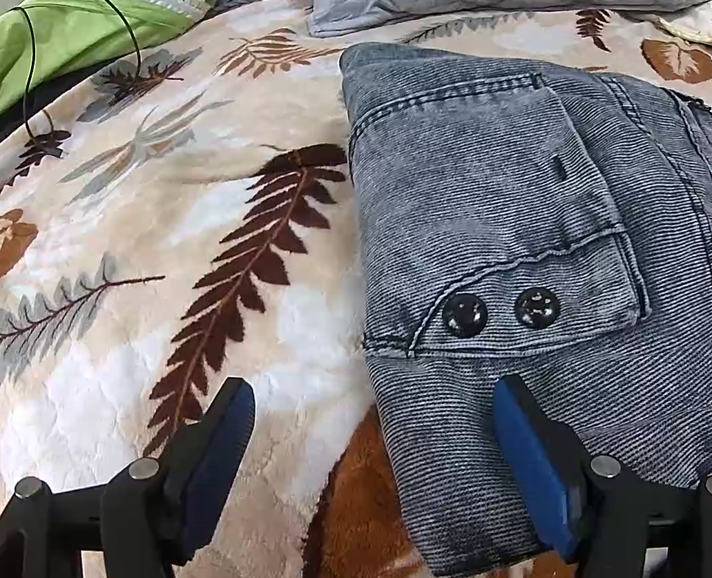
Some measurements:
Question: What's the depth of the spot at pixel column 624, row 27 in this frame, in centimeters? Format: JSON
Answer: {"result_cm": 39.2}

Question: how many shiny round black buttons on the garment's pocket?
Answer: There are two shiny round black buttons on the pocket.

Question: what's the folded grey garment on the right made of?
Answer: It looks like it's made of denim.

Question: Estimate how far from the lens the spot at pixel column 402, row 389 is. Use centimeters. Format: JSON
Answer: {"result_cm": 13.4}

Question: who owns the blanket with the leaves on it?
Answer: I can't tell who owns the blanket from the photo.

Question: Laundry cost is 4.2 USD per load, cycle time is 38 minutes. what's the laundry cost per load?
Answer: 4.2 USD per load

